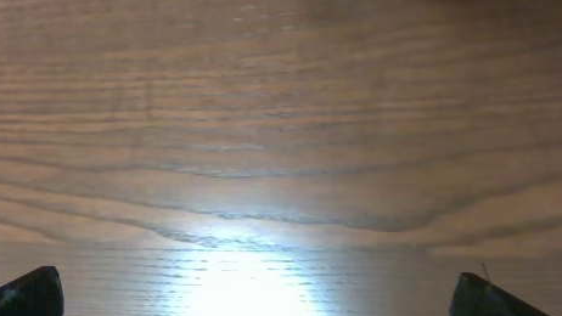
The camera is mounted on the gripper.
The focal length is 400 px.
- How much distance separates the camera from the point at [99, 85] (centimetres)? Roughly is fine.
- 25 cm.
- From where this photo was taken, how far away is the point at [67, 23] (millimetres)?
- 247 mm.
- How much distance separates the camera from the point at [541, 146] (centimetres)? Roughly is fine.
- 22 cm.
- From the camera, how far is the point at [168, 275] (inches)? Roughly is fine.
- 10 in.
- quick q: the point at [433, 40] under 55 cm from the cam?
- Yep.
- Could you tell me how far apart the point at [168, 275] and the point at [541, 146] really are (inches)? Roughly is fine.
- 9 in.
